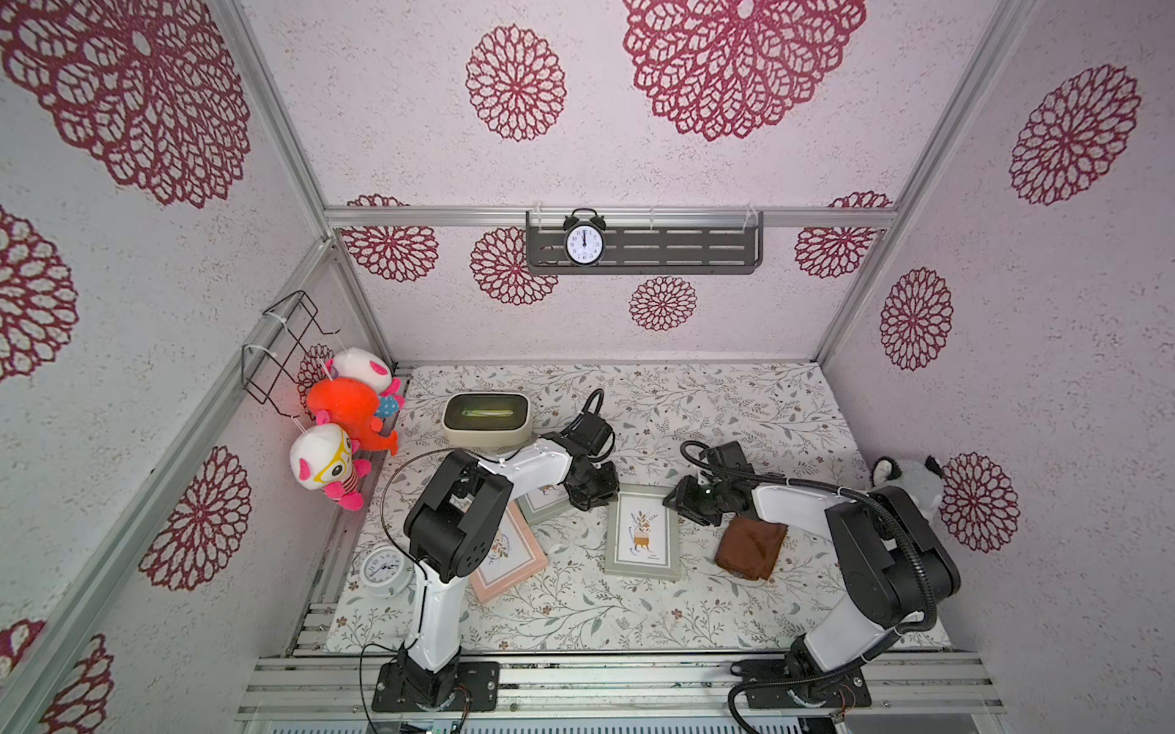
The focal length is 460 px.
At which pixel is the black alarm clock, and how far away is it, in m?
(584, 241), 0.913 m
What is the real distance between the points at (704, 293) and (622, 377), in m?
0.29
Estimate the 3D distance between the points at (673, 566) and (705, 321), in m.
0.63
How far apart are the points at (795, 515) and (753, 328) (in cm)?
71.1
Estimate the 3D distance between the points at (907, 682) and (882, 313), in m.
0.75
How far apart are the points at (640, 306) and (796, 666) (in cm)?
81.9
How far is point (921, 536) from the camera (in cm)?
49.2
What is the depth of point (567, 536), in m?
0.93
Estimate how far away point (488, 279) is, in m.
1.08
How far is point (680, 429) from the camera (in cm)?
110.2
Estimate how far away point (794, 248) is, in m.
1.03
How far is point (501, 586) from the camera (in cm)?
84.8
